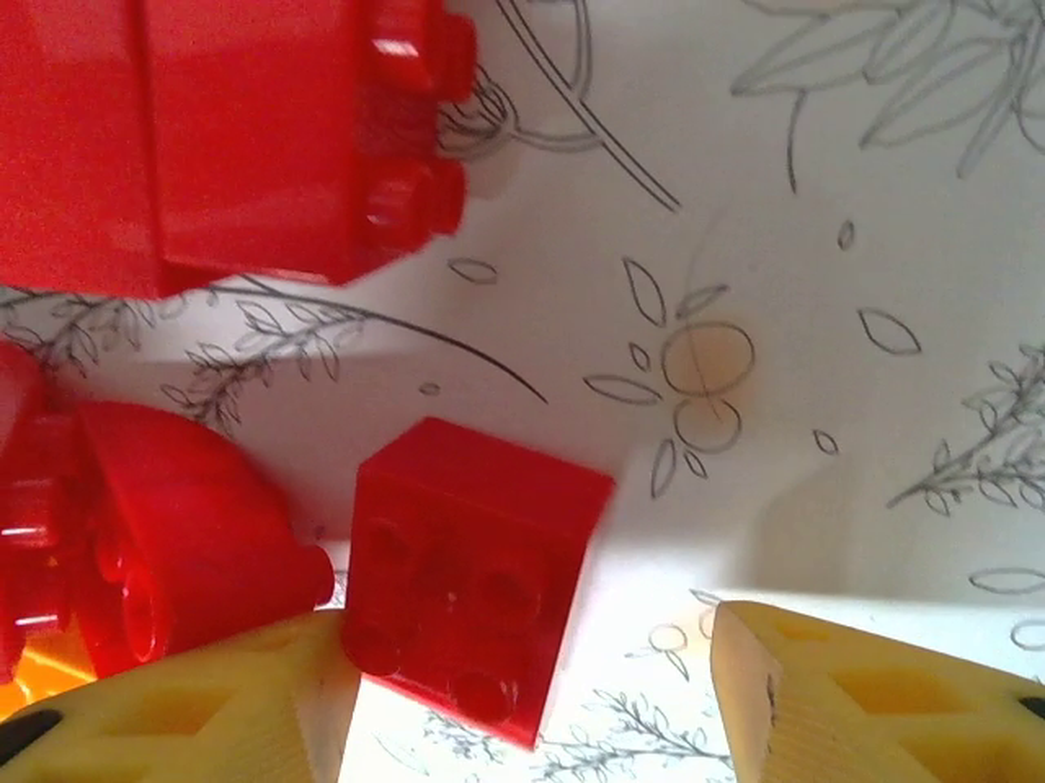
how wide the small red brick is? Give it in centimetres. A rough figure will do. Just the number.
3
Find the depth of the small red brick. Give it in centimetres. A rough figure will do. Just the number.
8
